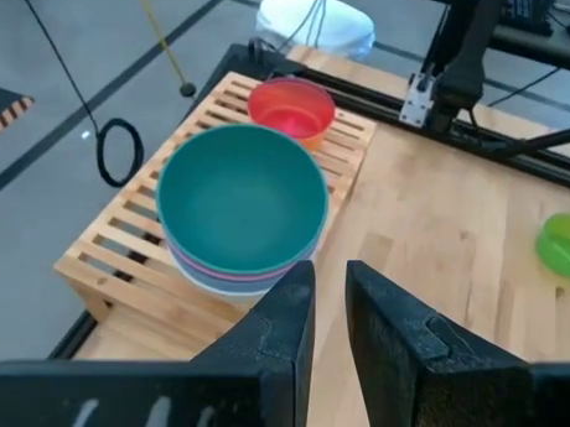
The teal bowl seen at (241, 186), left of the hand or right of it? left
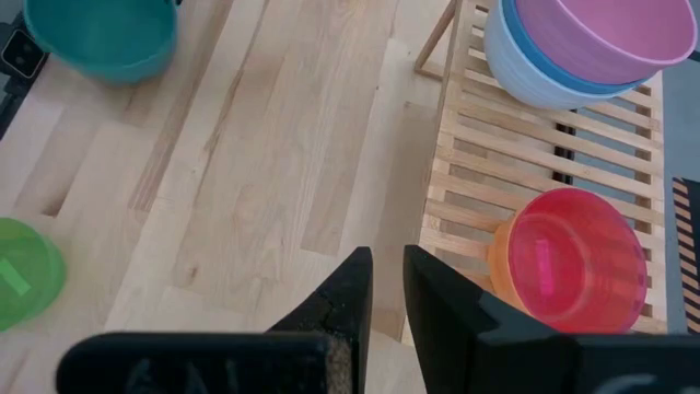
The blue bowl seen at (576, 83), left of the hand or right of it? right
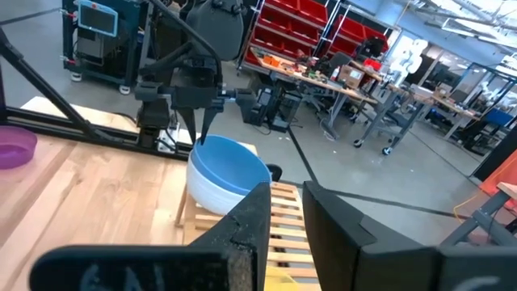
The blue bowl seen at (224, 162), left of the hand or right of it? left
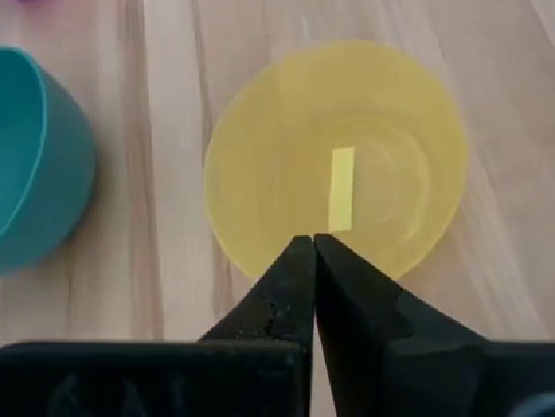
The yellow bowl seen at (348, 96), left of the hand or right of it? right
